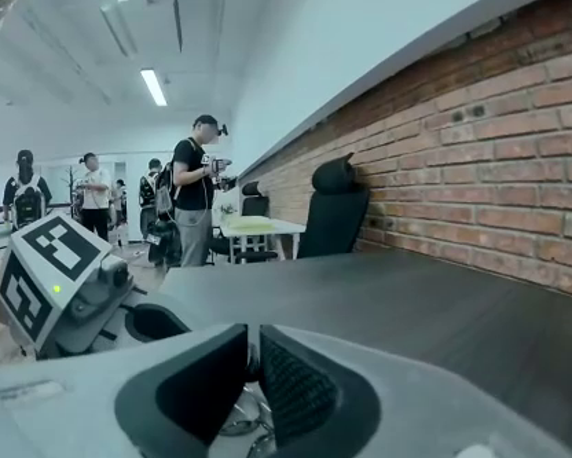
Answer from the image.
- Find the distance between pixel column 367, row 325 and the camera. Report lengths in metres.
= 0.301
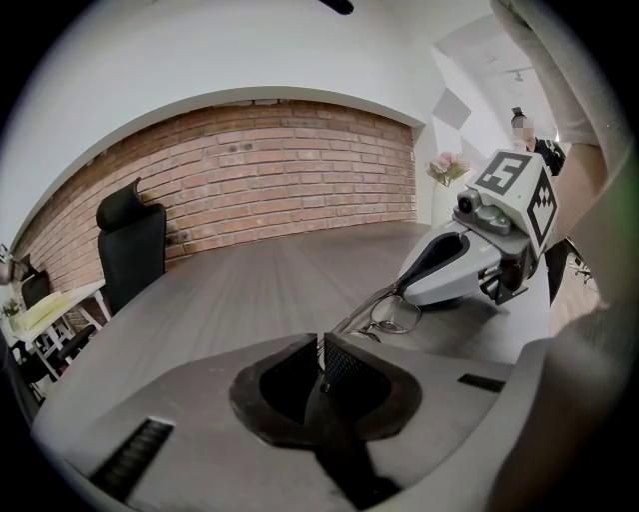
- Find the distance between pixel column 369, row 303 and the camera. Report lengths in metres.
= 0.186
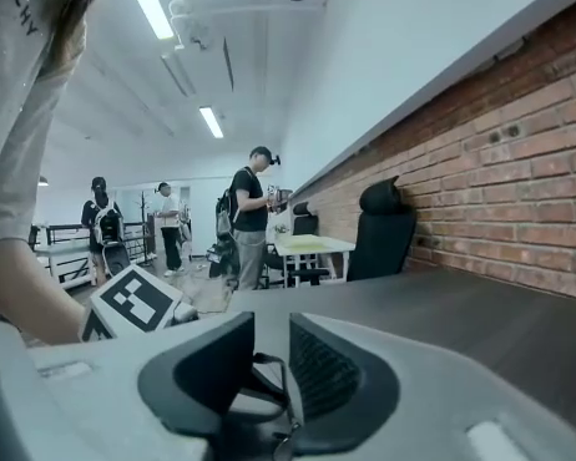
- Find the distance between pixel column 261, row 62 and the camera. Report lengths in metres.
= 2.037
